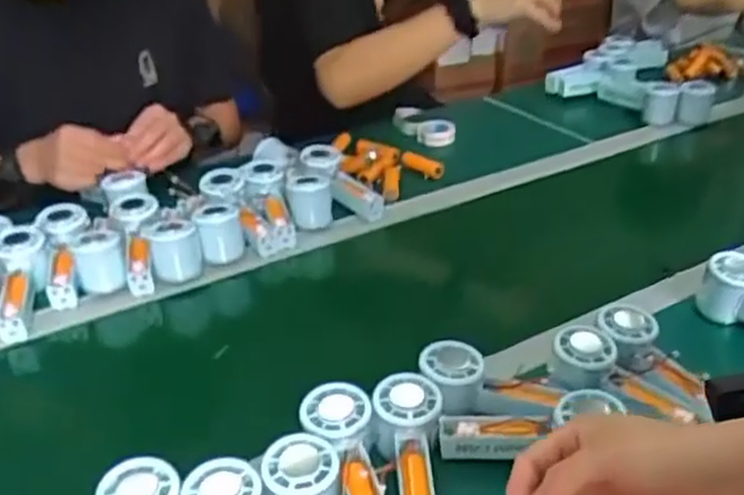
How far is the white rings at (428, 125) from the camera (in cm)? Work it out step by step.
Edges: (392, 117), (455, 138)
Actual size ≈ 11.4 cm
Size in the image = √((455 − 392)² + (138 − 117)²) = 66 px
Focal length ≈ 740 px
Depth = focal length × actual size / size in the image = 740 × 11.4 / 66 = 127.8 cm
